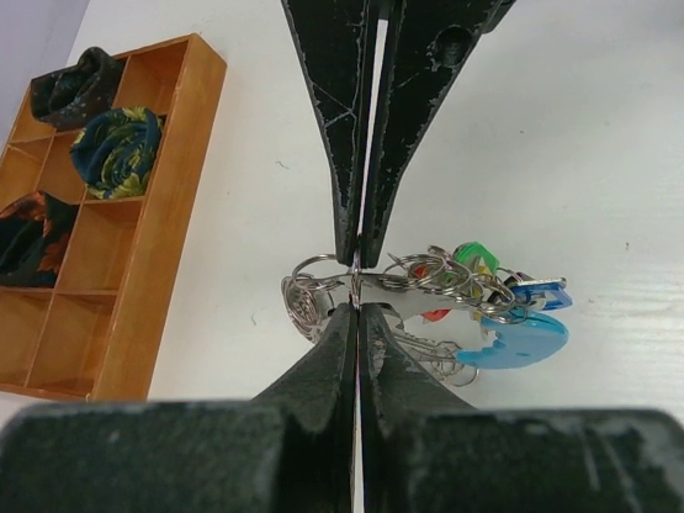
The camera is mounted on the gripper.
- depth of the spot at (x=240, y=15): 518 millimeters
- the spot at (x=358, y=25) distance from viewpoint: 94 millimeters
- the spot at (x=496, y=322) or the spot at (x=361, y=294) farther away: The spot at (x=496, y=322)
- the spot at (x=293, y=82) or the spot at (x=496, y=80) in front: The spot at (x=496, y=80)
